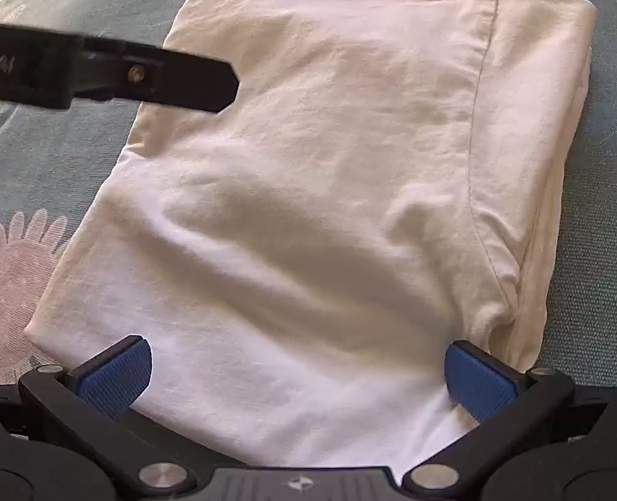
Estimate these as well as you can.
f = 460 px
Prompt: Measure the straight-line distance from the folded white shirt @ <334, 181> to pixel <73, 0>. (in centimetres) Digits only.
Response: 46

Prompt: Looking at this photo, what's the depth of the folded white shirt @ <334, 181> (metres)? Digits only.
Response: 0.18

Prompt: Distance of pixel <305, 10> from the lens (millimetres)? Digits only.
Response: 240

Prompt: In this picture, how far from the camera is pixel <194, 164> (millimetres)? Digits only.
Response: 215

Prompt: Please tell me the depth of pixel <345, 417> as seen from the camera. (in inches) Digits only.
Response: 6

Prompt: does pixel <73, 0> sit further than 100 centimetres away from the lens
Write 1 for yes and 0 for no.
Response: 0

